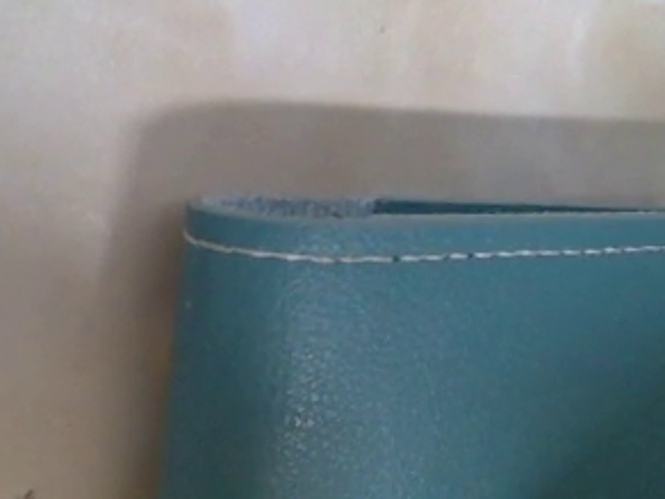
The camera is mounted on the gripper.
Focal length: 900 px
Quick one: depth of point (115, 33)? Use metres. About 0.075 metres.
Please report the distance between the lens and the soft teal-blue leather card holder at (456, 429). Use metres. The camera is 0.094 metres from the soft teal-blue leather card holder at (456, 429).
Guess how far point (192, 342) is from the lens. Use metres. I'd say 0.079 metres.
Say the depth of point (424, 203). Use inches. It's roughly 3.9 inches from the lens.
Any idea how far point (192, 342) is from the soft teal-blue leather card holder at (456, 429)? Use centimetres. About 3.1 centimetres, straight-line.
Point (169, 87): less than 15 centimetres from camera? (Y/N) Y
